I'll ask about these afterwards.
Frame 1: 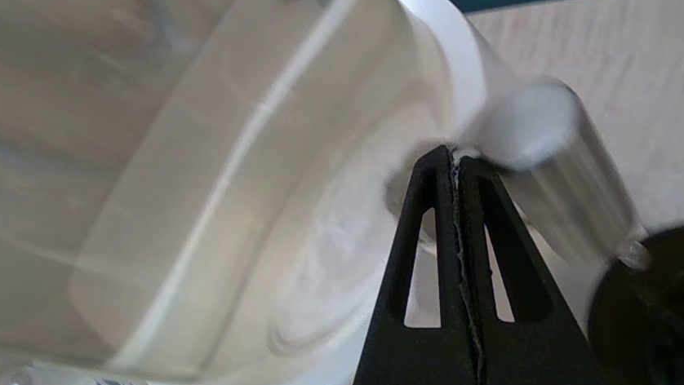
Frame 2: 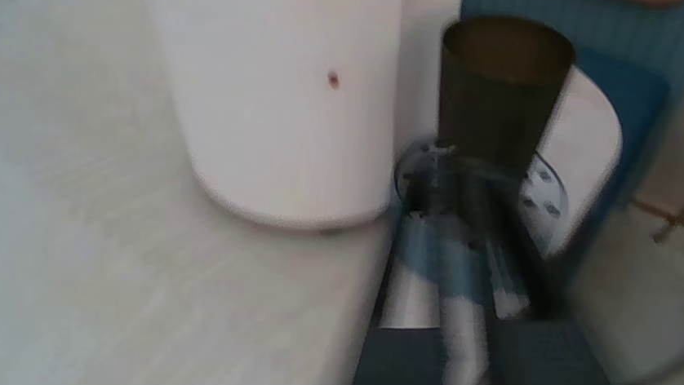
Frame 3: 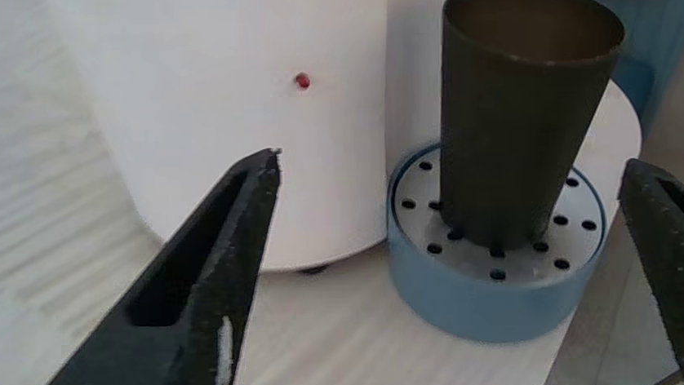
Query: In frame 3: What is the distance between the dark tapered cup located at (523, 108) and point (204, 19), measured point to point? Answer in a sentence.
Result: It comes to 13.0 cm.
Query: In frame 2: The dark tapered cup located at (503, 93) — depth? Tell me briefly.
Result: Depth: 26.7 cm.
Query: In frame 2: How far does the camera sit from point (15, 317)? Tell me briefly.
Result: Depth: 35.2 cm.
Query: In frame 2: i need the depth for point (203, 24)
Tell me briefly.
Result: Roughly 29.8 cm.
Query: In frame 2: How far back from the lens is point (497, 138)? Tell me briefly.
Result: 29.1 cm from the camera.
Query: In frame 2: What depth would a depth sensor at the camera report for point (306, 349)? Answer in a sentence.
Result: It's 32.8 cm away.
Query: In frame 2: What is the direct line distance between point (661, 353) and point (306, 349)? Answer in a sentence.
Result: That's roughly 112.5 cm.
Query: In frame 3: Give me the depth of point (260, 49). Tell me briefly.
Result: Around 22.0 cm.
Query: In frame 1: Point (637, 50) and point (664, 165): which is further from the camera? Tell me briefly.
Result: Point (637, 50).
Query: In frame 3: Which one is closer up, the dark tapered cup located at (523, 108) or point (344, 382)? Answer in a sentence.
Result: The dark tapered cup located at (523, 108) is closest.
